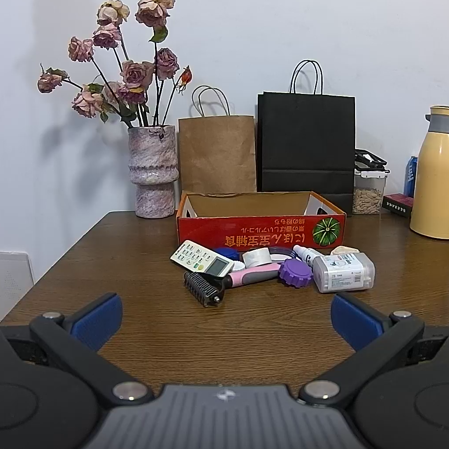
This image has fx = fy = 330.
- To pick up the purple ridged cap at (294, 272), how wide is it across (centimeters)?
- Maybe 5 centimeters.
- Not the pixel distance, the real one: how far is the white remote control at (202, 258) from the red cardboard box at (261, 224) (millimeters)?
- About 139 millimeters apart.
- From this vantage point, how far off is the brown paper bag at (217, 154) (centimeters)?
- The brown paper bag at (217, 154) sits about 87 centimeters away.
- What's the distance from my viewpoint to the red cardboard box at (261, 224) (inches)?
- Close to 24 inches.
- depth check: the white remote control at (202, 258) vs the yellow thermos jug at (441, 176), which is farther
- The yellow thermos jug, it's more distant.
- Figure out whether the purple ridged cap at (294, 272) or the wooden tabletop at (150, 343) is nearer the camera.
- The wooden tabletop sits closer.
